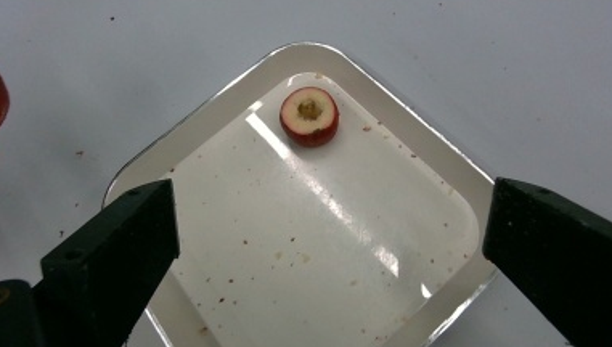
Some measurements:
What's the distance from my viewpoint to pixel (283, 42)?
214 millimetres from the camera.

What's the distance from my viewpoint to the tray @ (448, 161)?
165 millimetres from the camera.

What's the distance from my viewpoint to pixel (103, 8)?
241 millimetres from the camera.

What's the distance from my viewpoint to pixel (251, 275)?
166 millimetres from the camera.

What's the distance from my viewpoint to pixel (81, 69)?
224 millimetres from the camera.

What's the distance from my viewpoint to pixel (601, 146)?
172 millimetres from the camera.

